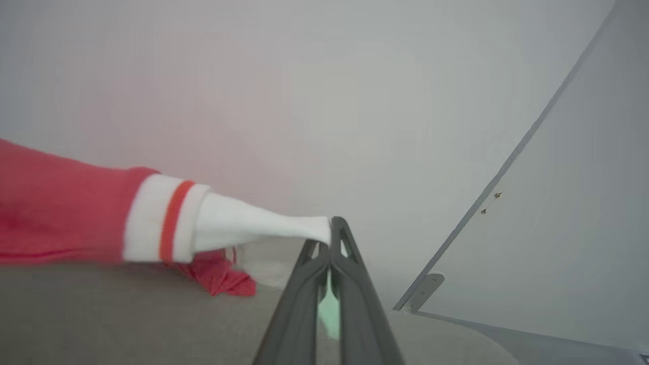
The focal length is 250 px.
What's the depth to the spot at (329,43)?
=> 11.0 inches
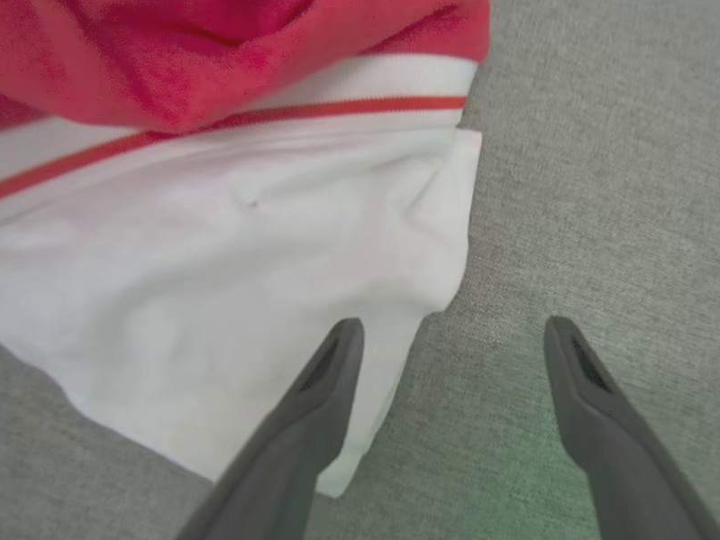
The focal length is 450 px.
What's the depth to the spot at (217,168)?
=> 4.5 inches
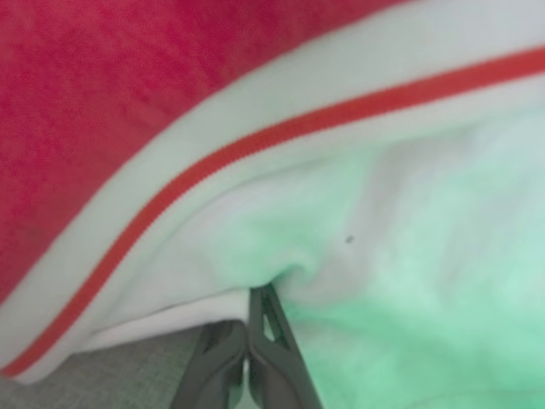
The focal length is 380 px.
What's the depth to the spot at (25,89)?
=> 2.5 inches
